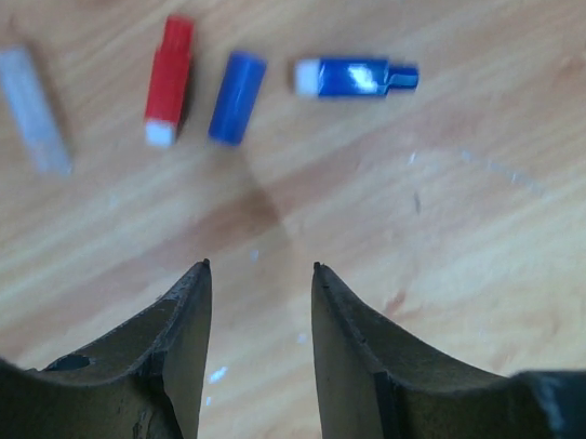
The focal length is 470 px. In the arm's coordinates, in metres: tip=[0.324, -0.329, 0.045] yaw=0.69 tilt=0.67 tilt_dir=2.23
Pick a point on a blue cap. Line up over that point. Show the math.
Blue cap: pixel (247, 66)
Where the gripper would land: (260, 248)
Error right in the image: about -0.005 m
Error up in the image: about 0.064 m
Image right, in the arm's axes = (cos(yaw), sin(yaw)) = (cos(0.69), sin(0.69)) = (0.771, 0.637)
Image up, in the arm's axes = (-sin(yaw), cos(yaw)) = (-0.637, 0.771)
Move = error right * image right + error up * image up = -0.005 * (0.771, 0.637) + 0.064 * (-0.637, 0.771) = (-0.045, 0.046) m
New position = tip + move = (0.324, -0.329) + (-0.045, 0.046) = (0.279, -0.283) m
Distance to move = sqrt((-0.045)^2 + 0.046^2) = 0.064 m
Lined up before the move (within 0.02 m)? 0.064 >= 0.02, so no
